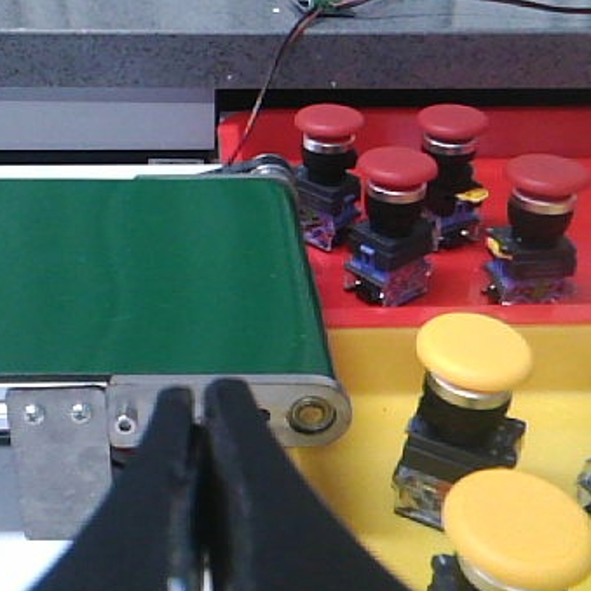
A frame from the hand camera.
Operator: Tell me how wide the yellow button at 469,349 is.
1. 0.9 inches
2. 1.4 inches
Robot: 2.
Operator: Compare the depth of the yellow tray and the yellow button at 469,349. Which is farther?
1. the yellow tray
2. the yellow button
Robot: 1.
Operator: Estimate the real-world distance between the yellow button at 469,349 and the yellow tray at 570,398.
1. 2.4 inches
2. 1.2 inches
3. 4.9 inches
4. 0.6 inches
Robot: 3.
